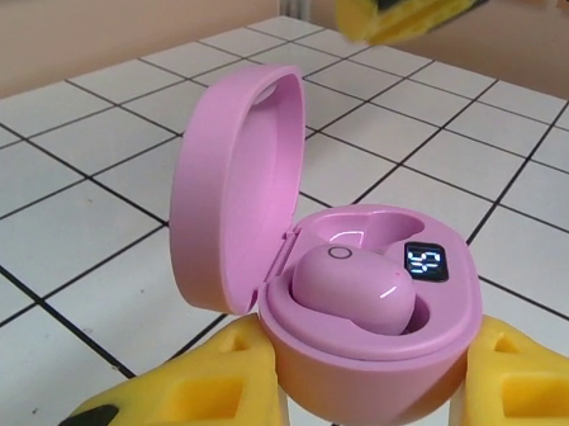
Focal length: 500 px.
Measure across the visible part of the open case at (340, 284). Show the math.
Real span ≈ 5.6 cm
Edge pixels: (187, 129), (449, 395)
Apparent span = √((449 - 187)² + (395 - 129)²) = 373 px
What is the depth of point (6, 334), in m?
0.295
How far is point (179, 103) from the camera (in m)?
0.563
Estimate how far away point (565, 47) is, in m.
0.702
